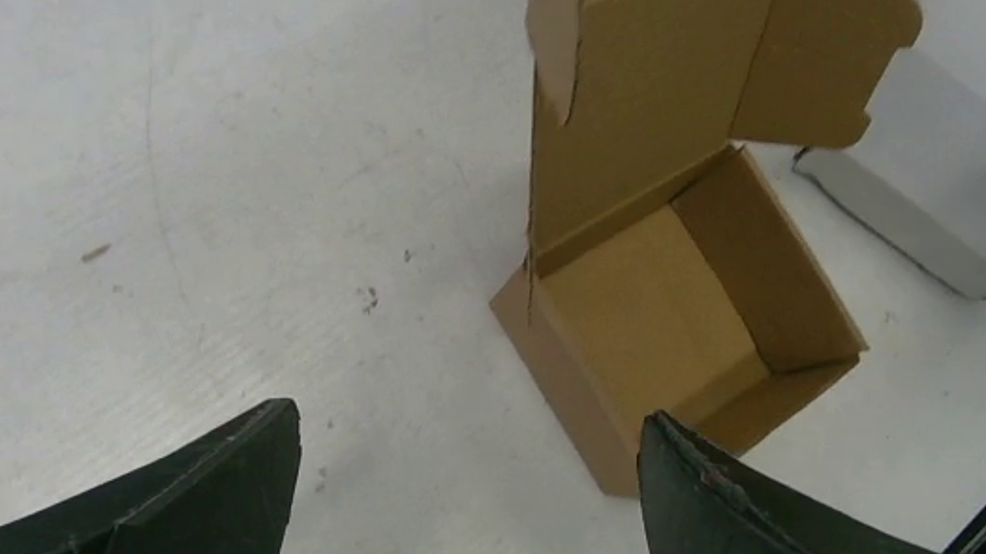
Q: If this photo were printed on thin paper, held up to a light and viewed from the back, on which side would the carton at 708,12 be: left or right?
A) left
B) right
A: A) left
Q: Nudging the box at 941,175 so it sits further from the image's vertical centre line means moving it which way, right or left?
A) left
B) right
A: B) right
